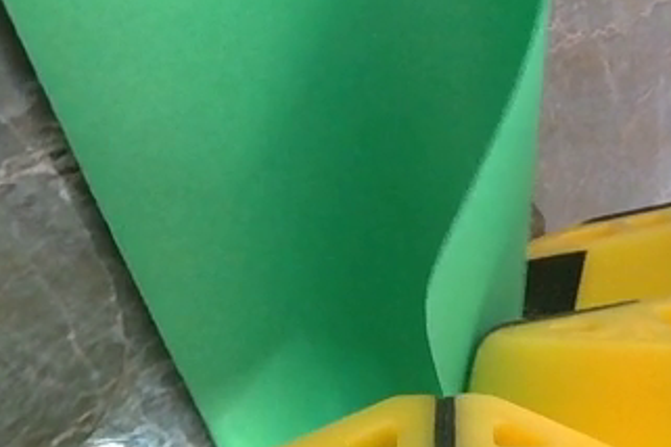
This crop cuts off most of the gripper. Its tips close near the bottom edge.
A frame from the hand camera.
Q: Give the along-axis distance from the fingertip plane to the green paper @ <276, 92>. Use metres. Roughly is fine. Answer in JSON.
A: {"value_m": 0.03}
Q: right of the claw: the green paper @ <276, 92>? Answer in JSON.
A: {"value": false}
